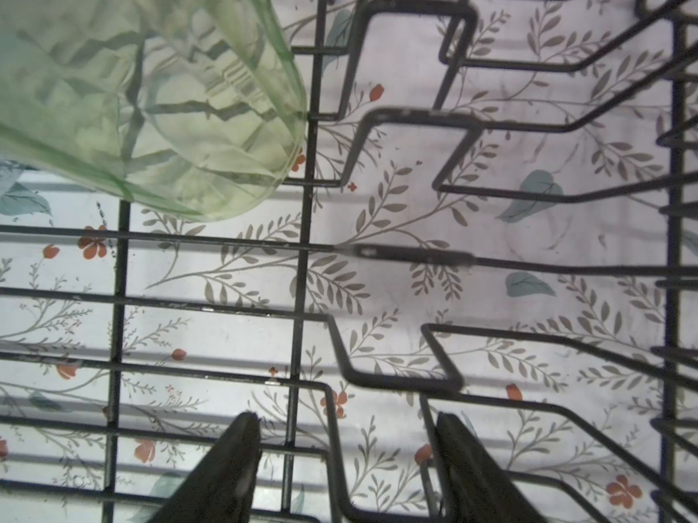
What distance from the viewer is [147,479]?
0.498ft

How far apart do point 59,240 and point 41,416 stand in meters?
0.084

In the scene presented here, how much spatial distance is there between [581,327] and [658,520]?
0.088 meters

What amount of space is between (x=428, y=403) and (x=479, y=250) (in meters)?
0.073

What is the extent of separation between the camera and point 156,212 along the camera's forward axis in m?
0.152

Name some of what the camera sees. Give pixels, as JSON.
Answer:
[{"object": "prongs", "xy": [410, 123]}]

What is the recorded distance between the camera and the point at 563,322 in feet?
0.475

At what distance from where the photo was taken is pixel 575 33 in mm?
146

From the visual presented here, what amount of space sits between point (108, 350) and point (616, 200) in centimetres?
25.6

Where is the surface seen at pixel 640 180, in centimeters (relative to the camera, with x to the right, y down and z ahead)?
(13.7, -3.6, 14.4)

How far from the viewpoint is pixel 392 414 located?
5.81 inches

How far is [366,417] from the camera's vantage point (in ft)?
0.485

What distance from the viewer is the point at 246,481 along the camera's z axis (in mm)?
85

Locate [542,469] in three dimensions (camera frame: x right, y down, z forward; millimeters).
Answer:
(90, 91, 145)

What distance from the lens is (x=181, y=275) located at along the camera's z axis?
152 mm
